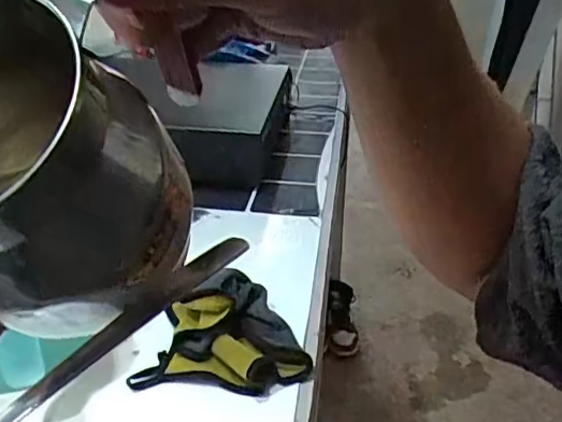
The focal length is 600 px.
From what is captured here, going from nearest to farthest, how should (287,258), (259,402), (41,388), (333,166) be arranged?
(41,388)
(259,402)
(287,258)
(333,166)

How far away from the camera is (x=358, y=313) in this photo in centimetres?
211.4

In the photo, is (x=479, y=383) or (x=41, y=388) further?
(x=479, y=383)

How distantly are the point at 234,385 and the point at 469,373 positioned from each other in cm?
173.6

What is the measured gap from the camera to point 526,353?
0.362 m

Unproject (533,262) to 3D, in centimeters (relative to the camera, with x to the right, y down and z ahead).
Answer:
(13.5, 2.7, 32.3)

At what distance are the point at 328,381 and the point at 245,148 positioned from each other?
49.17 inches

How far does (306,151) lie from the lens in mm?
985

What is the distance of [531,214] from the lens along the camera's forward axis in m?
0.319

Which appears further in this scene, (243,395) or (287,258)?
(287,258)

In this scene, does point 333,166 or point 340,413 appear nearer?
point 333,166

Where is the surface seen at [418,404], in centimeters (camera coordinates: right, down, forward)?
(43.7, 61.2, 191.1)

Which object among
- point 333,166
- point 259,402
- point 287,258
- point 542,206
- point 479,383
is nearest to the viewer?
point 542,206

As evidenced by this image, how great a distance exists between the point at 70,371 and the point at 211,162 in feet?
2.368

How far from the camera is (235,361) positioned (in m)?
0.541

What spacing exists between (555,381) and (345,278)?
5.915ft

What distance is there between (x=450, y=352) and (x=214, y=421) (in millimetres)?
1725

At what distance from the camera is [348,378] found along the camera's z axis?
76.96 inches

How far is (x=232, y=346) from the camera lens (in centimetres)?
55.0

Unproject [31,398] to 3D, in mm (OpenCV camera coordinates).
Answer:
(-71, 53, 172)

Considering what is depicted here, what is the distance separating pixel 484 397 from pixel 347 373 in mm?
427

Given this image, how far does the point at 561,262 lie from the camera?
0.312 m

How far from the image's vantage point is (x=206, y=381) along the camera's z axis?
1.718ft
